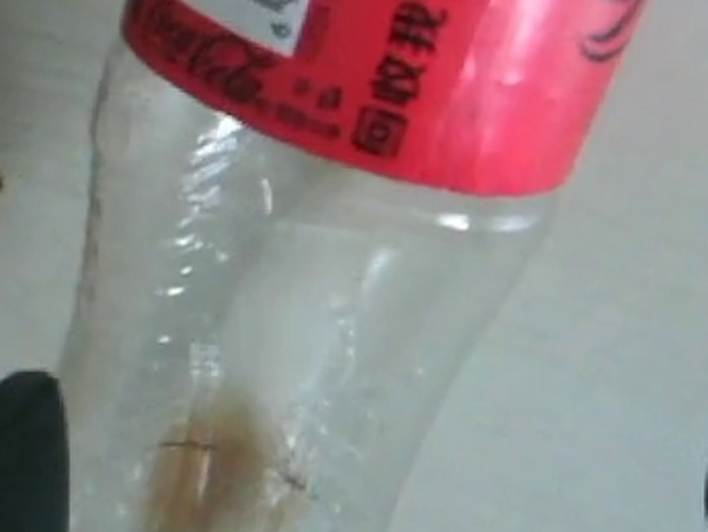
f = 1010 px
Find: distance between gripper tips and the bottle at x=337, y=132.
A: 3.9 centimeters
B: 6.8 centimeters
A: 3.9 centimeters
